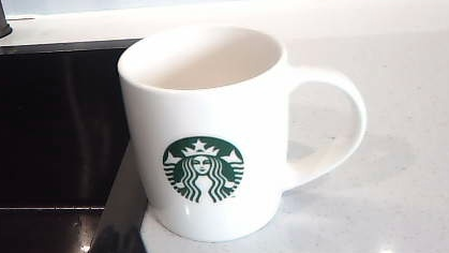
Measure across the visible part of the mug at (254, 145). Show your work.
Physical size ~ 10.6 cm
Opposite edges: (224, 26), (272, 217)
Apparent size = sqrt((272 - 224)**2 + (217 - 26)**2) = 197 px
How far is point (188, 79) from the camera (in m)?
0.28
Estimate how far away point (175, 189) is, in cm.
24.6
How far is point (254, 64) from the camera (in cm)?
27.0
